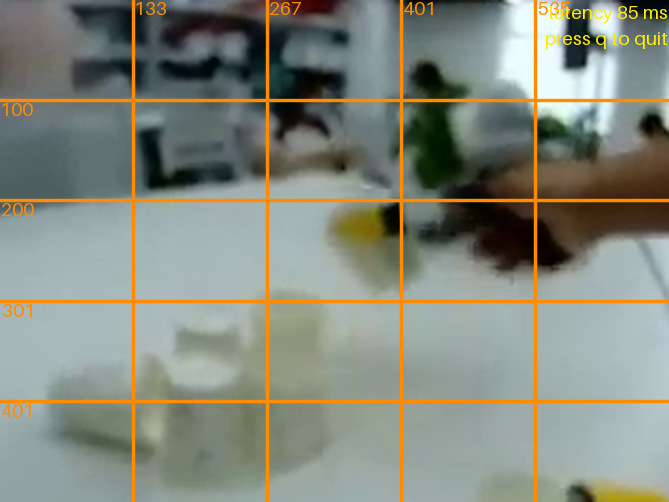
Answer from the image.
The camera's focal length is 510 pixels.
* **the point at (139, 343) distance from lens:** 518 mm
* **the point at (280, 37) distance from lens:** 5637 mm
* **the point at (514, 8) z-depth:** 5332 mm
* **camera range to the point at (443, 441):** 424 mm
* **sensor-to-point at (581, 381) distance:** 539 mm
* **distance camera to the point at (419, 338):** 604 mm
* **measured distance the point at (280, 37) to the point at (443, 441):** 5905 mm
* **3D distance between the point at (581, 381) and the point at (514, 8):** 5980 mm
